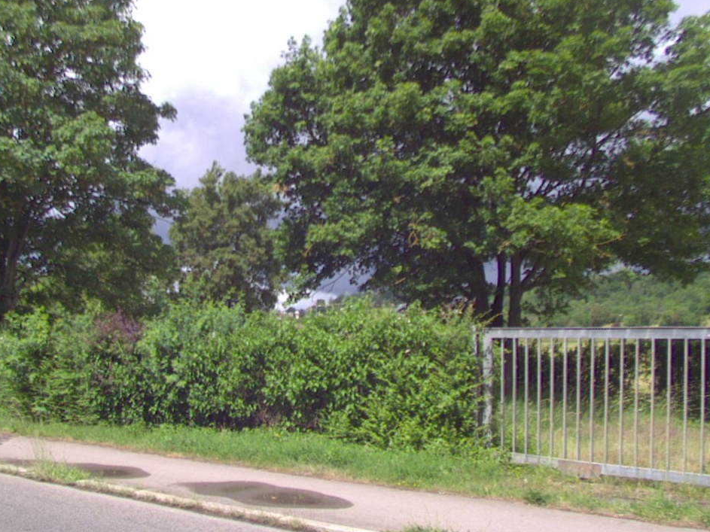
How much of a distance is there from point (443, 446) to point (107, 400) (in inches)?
262

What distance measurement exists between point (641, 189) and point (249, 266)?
22.3 m

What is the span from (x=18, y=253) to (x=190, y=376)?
31.1 feet

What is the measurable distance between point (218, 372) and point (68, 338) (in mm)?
4263

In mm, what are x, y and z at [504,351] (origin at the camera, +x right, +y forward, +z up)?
(1885, 10042, -1074)

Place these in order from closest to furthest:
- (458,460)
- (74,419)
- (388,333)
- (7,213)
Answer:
(458,460) → (388,333) → (74,419) → (7,213)

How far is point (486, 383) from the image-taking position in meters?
9.93

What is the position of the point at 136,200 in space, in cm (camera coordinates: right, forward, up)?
(-600, 2026, 179)

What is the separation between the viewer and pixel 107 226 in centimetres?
1906

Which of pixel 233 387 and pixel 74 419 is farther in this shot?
pixel 74 419

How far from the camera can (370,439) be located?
10.7m

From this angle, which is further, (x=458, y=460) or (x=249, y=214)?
(x=249, y=214)

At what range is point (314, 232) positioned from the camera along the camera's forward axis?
61.2 feet

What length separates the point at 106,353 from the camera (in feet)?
43.2

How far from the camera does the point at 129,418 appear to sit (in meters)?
12.9

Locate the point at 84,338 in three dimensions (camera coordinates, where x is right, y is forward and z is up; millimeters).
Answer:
(-5202, 13879, -1348)

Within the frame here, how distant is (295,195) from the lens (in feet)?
64.9

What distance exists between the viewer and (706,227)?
20.6m

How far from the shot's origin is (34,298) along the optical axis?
23.0m

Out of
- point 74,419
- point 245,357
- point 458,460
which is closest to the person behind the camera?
point 458,460

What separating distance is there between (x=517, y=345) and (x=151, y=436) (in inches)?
226

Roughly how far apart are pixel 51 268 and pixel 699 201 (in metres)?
17.8

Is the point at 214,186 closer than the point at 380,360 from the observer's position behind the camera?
No
